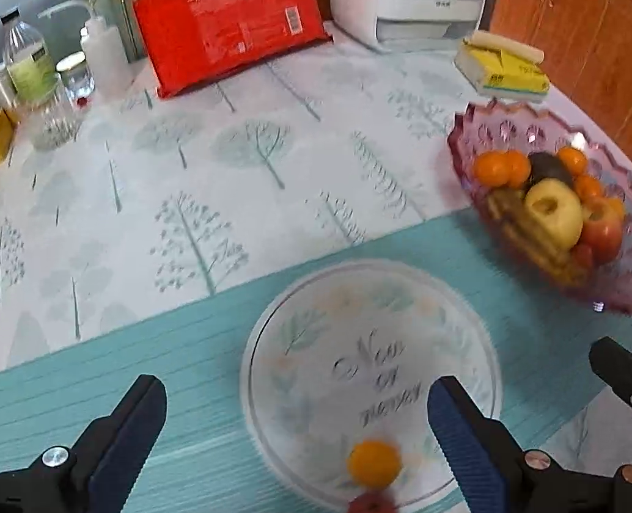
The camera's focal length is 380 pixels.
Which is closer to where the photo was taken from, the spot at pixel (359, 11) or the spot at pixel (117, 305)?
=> Comparing the spot at pixel (359, 11) and the spot at pixel (117, 305), the smaller distance from the camera belongs to the spot at pixel (117, 305).
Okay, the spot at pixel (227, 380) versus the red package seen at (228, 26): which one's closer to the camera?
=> Depth-wise, of the spot at pixel (227, 380) and the red package seen at (228, 26), the nearer is the spot at pixel (227, 380).
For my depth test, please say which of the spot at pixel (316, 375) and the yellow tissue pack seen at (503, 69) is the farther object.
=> Between the spot at pixel (316, 375) and the yellow tissue pack seen at (503, 69), the greater distance from the camera belongs to the yellow tissue pack seen at (503, 69).
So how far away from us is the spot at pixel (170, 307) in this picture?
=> Looking through the camera, the spot at pixel (170, 307) is about 292 millimeters away.
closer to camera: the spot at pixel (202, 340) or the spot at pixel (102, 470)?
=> Comparing the spot at pixel (202, 340) and the spot at pixel (102, 470), the smaller distance from the camera belongs to the spot at pixel (102, 470).
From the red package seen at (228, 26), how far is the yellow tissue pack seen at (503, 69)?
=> The vector from the red package seen at (228, 26) to the yellow tissue pack seen at (503, 69) has a length of 405 millimeters.
